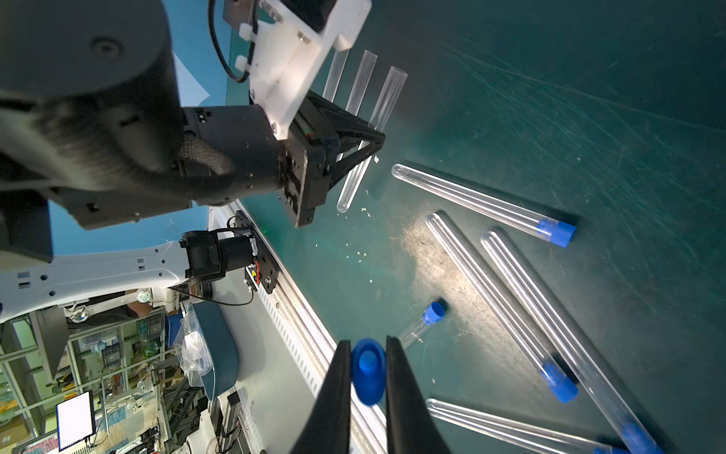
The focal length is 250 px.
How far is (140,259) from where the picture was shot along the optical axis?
1.264 ft

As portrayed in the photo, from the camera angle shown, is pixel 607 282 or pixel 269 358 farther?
pixel 269 358

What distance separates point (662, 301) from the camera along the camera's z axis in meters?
0.15

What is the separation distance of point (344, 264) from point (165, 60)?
0.30m

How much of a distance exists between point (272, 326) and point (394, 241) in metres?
0.37

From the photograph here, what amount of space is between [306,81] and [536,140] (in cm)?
16.9

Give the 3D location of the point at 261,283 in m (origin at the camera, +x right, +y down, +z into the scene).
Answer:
(-0.217, 0.141, 0.542)

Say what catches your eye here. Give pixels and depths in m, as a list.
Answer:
- blue stopper (367,369): 0.081 m

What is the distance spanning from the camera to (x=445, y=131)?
0.775 ft

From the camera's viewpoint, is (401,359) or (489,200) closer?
(401,359)

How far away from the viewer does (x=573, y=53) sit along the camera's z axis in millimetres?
171

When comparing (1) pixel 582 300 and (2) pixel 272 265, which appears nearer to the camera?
(1) pixel 582 300

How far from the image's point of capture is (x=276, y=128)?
0.485ft

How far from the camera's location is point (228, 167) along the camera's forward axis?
14.0cm

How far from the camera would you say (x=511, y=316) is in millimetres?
211

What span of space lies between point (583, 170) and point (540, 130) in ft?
0.13

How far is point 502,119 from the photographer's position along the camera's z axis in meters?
0.20

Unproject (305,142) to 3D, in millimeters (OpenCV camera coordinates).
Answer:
(-33, -38, 146)
